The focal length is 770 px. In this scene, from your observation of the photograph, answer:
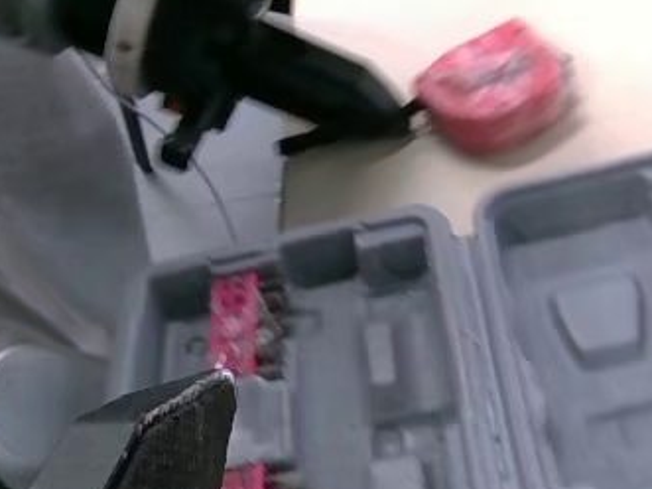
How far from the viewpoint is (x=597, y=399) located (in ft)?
0.756

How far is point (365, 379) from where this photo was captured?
0.259m

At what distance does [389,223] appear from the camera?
0.272 m

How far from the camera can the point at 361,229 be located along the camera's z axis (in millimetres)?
274

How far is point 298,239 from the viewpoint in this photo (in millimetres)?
278

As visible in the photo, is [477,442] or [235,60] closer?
[477,442]

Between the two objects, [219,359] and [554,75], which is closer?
[219,359]

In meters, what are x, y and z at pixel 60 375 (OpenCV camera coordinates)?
(-0.124, 0.062, 0.379)

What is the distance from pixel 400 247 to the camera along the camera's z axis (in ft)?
0.886

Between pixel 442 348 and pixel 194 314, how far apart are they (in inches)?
3.82

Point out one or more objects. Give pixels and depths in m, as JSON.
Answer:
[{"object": "case", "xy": [589, 367], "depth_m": 0.238}]

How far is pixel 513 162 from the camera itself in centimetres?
32.0

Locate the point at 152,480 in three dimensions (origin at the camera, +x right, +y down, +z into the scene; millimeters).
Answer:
(-16, 23, 75)

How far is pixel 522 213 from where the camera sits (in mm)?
268

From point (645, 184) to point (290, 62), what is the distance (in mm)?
153

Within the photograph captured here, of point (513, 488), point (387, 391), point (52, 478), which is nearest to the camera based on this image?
point (52, 478)

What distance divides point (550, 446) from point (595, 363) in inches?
1.39

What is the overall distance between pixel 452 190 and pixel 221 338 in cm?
11.4
